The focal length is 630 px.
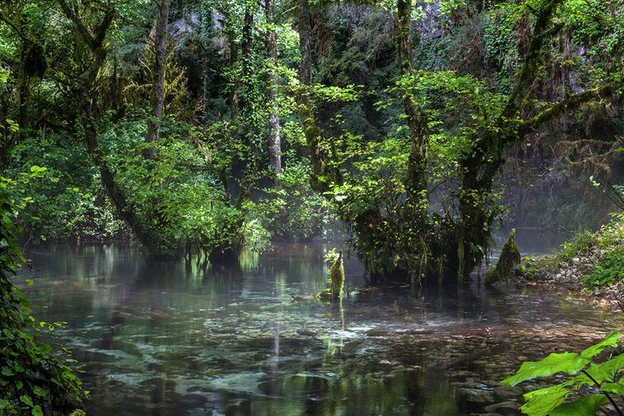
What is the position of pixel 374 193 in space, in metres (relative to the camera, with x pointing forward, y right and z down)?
(17.14, 1.71, -0.40)

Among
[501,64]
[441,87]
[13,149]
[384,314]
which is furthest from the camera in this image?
[501,64]

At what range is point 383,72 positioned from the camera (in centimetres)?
3319

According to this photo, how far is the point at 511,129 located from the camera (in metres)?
16.7

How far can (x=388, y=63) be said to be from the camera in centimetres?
3378

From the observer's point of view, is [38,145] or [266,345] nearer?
[266,345]

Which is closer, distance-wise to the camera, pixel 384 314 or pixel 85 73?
pixel 384 314

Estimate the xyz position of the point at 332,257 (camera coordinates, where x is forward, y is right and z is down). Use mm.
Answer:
(16315, 521, 1291)

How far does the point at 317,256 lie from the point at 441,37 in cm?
1290

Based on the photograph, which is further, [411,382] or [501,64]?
[501,64]

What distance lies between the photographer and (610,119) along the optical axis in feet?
85.6

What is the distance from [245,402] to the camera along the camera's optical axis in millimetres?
7633

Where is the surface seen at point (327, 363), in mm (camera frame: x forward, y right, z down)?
(9498, 227, 2355)

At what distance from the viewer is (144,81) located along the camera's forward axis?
1209 inches

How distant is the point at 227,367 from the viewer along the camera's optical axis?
9.27 meters

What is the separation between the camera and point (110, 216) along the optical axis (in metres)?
29.1

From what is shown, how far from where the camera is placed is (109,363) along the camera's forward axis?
9333mm

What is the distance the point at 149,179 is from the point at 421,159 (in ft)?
34.2

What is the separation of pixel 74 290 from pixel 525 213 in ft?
93.9

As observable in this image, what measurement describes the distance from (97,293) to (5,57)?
12140 millimetres

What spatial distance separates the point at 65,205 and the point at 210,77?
1470 centimetres

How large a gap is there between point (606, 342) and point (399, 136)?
2703cm

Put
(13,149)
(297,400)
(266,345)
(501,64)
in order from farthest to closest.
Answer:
(501,64) → (13,149) → (266,345) → (297,400)
